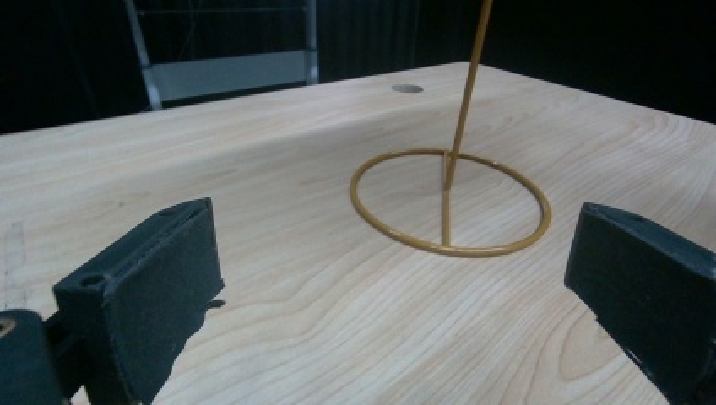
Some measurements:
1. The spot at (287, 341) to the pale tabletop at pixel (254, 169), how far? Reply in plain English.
The distance is about 7.4 inches.
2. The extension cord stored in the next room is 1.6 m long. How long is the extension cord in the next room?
1.6 m
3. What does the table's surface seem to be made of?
It seems to be wood or a wood-look laminate.
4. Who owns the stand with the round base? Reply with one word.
Unknown
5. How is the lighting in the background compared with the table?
Much darker than the table
